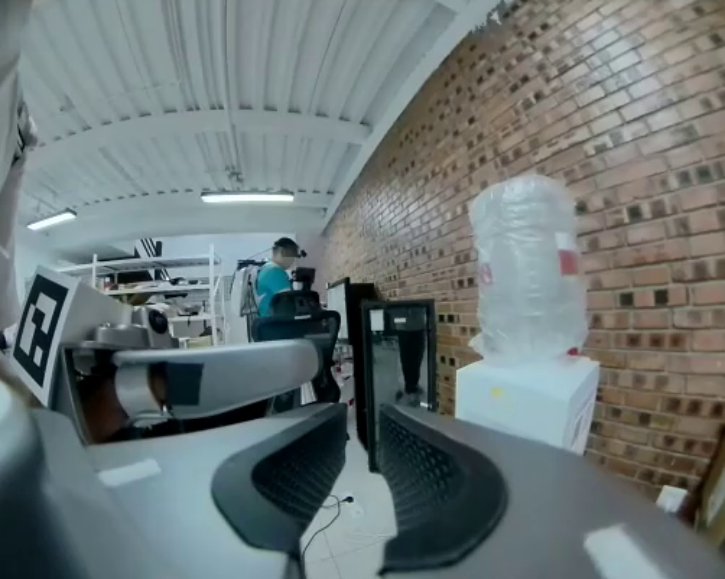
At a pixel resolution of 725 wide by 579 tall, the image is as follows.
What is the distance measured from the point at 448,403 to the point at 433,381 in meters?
0.242

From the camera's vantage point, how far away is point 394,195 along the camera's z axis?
1526 mm

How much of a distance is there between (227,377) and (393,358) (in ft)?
3.480

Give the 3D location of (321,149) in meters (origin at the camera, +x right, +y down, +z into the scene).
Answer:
(-0.479, -1.632, 2.296)

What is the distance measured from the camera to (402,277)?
1497mm

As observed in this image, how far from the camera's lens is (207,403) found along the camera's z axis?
7.4 cm

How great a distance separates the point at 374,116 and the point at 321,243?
2261 millimetres

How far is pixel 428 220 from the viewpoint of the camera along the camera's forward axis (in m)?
1.213

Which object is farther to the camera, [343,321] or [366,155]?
[366,155]

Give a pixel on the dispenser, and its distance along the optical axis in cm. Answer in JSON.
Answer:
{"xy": [532, 397], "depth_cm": 32.3}

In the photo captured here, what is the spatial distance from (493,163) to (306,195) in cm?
302.0

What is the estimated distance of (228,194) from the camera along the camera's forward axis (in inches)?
89.13

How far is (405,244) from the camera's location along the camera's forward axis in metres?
1.443

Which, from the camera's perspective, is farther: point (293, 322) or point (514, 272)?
point (293, 322)

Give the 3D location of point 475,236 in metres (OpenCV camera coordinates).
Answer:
(0.300, -0.145, 0.536)

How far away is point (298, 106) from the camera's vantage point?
1628 mm

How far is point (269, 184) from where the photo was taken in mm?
2860

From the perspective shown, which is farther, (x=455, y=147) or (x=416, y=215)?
(x=416, y=215)
